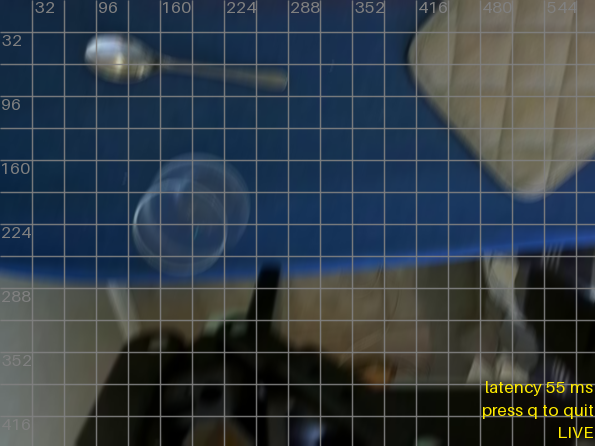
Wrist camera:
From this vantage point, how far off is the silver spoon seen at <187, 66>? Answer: about 16.6 inches
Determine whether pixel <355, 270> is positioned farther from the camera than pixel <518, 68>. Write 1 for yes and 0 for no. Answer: 1
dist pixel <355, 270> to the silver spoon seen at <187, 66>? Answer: about 47.0 inches
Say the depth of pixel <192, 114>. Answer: about 17.3 inches
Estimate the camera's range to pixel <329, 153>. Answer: about 17.7 inches
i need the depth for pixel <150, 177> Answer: about 18.0 inches
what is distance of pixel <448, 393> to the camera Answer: about 3.6 inches
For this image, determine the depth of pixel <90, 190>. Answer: about 18.1 inches
